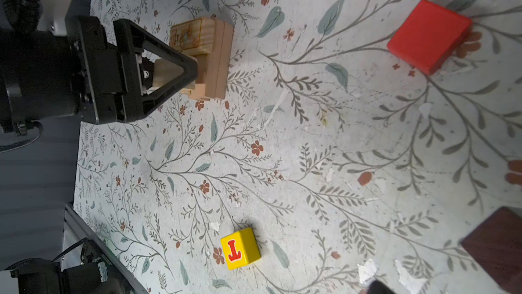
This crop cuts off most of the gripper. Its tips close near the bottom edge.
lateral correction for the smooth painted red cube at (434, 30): right
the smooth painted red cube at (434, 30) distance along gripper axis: 95 millimetres
